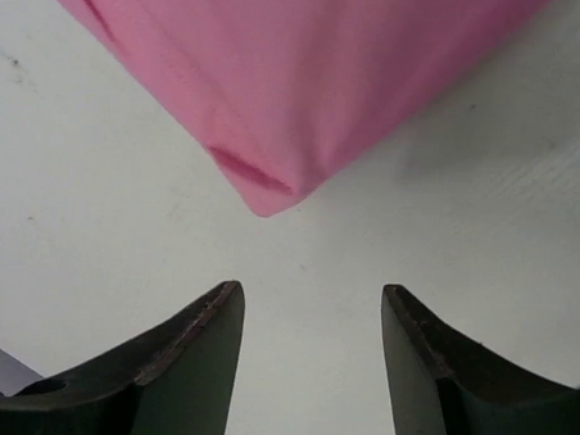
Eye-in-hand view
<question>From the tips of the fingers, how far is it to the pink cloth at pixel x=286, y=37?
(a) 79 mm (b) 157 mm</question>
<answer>a</answer>
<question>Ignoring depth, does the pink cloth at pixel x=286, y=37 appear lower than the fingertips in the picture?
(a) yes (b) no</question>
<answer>b</answer>
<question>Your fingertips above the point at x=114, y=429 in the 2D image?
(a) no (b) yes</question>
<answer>b</answer>
